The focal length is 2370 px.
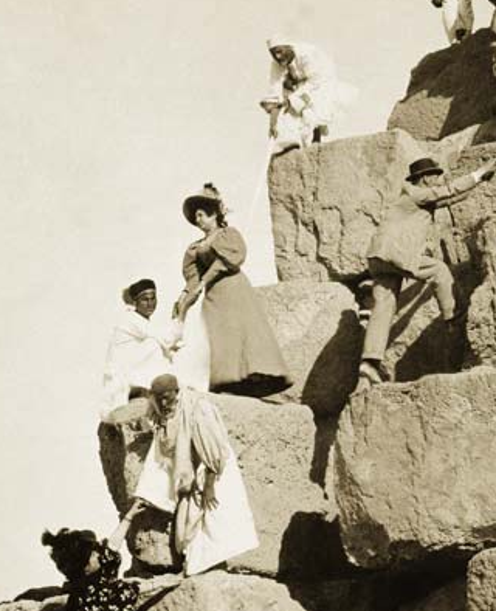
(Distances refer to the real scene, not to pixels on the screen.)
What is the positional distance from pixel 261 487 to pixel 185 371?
1.13 meters

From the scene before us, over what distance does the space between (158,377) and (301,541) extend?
1.69 m

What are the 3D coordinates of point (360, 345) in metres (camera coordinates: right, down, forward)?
(0.81, 0.28, 17.07)

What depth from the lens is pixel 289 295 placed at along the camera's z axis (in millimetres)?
17251

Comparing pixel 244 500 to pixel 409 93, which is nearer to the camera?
pixel 244 500

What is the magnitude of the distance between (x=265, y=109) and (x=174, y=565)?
4515 mm

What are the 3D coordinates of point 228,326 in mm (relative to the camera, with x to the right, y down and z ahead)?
(-133, 144, 16313)

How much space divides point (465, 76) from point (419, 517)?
5491 mm

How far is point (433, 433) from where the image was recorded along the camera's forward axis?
49.3 feet

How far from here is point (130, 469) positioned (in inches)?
622

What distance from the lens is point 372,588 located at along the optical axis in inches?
628

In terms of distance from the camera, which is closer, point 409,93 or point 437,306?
point 437,306

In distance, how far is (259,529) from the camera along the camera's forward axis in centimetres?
1556

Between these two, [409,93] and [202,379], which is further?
[409,93]

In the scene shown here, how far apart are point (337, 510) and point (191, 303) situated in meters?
1.78

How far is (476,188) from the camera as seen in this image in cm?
1703

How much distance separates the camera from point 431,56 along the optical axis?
19813 mm

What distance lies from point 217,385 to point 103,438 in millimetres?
888

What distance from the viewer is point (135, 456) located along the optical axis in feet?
51.8

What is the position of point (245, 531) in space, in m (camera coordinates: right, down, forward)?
(-0.01, 1.41, 14.82)

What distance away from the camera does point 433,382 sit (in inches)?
594
